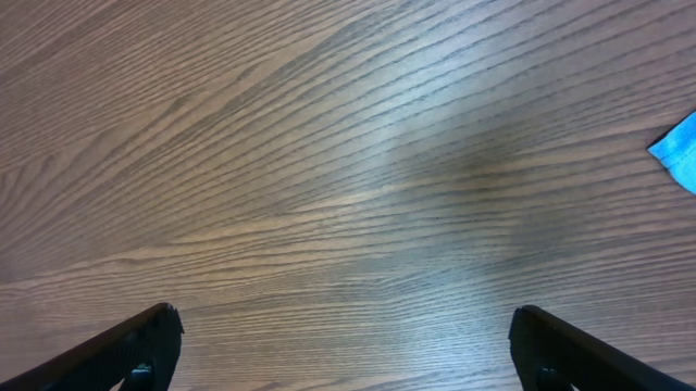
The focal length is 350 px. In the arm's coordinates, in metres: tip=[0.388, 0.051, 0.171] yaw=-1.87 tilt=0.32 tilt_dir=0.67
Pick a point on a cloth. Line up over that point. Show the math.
Cloth: pixel (672, 150)
Going straight down, the gripper lands at: (411, 184)
Error right in the picture: about 0.154 m
Error up in the picture: about 0.032 m
Picture right, in the arm's axes = (cos(yaw), sin(yaw)) = (cos(-1.87), sin(-1.87)) = (-0.295, -0.956)
Picture up, in the arm's axes = (-sin(yaw), cos(yaw)) = (0.956, -0.295)
Move = error right * picture right + error up * picture up = 0.154 * (-0.295, -0.956) + 0.032 * (0.956, -0.295) = (-0.015, -0.157) m
Goal = tip + move = (0.388, 0.051) + (-0.015, -0.157) = (0.373, -0.106) m
Distance to move = sqrt((-0.015)^2 + (-0.157)^2) = 0.158 m
Lined up before the move (within 0.02 m)? 0.158 >= 0.02, so no
